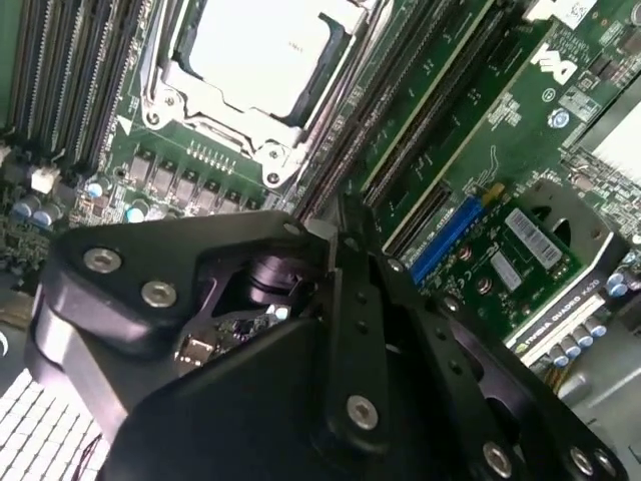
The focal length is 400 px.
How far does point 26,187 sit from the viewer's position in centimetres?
18.3

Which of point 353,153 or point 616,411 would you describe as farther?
point 616,411

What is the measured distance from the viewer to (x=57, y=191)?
17.0cm

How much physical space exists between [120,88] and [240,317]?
0.115 meters

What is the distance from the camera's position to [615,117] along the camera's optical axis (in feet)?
0.520

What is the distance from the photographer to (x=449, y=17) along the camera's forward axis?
0.144m

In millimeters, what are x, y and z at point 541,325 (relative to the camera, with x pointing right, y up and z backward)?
(75, -29, -133)

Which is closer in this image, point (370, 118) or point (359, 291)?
point (359, 291)

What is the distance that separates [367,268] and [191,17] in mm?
110

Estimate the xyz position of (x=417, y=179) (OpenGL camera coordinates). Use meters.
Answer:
(0.041, 0.024, -0.164)

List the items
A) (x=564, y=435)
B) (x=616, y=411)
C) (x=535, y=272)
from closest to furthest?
(x=564, y=435)
(x=535, y=272)
(x=616, y=411)

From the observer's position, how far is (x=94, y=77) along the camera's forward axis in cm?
15.6

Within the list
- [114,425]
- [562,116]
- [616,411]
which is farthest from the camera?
[616,411]

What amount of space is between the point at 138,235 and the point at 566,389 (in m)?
0.256

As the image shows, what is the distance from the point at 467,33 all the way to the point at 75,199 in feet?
0.595

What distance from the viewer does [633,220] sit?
0.626 feet

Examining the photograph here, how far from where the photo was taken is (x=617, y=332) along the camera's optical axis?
0.718 ft

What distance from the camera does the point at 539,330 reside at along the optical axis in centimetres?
13.4

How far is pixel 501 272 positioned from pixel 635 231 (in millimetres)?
100

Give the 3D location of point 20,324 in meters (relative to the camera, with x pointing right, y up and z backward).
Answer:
(-0.144, -0.041, -0.189)

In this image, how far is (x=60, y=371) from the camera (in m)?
0.075

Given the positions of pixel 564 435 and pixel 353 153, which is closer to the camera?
pixel 564 435

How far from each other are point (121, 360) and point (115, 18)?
13.5cm
